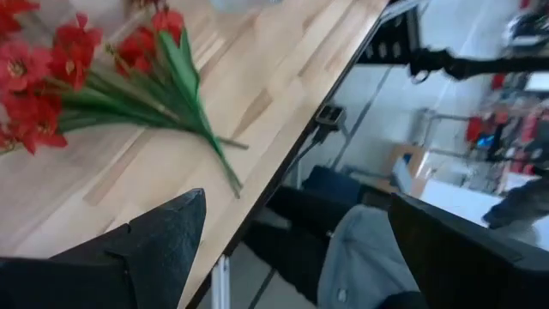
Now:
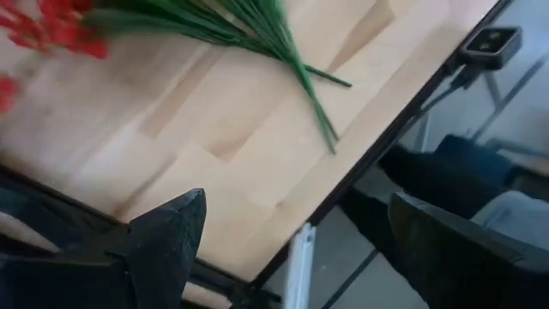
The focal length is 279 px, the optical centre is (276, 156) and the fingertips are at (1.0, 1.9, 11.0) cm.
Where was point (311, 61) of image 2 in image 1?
[220, 133]
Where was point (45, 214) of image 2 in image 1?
out of view
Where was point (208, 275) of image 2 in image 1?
out of view
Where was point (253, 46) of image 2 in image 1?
[178, 127]
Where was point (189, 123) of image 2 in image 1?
[127, 189]
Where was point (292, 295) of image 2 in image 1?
out of view
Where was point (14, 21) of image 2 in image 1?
out of view
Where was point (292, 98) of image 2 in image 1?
[207, 161]
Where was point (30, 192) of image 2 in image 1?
out of view
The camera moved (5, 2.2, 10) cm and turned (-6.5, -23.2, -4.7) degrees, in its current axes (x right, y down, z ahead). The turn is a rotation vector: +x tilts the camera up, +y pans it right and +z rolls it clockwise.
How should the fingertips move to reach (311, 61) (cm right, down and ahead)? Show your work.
Same point in image 1: (220, 133)
Lens distortion: small
With the camera's turn undone = (220, 133) rotated by (6.5, 23.2, 4.7) degrees = (338, 100)
Shift in y = 100 - 61 = 39 px
Pixels from centre = 100 - 156 = -56 px
Depth = (focal length * move down - pixels from centre * move ahead) / shift = (279 * 2.2 - (-56) * 10) / 39 = (613.8 - (-560)) / 39 = 1173.8 / 39 = 30.1 cm
Right of the camera = (x - centre x) * depth / focal length = (311 - 276) * 30.1 / 279 = 3.8 cm
Down from the camera = (y - centre y) * depth / focal length = (61 - 156) * 30.1 / 279 = -10.2 cm
From the fingertips = (right, down, depth) - fingertips = (3.8, -10.2, 30.1) - (1.0, 1.9, 11.0) = (2.8, -12.1, 19.1) cm
Between the fingers? no
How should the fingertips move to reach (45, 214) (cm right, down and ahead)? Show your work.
Same point in image 1: out of view, so can't triangulate
Depth by eye: about 22.4 cm
Right of the camera: about -18.8 cm
Down from the camera: about 4.7 cm
From the fingertips = (right, down, depth) - fingertips = (-18.8, 4.7, 22.4) - (1.0, 1.9, 11.0) = (-19.8, 2.8, 11.4) cm
Between the fingers? no
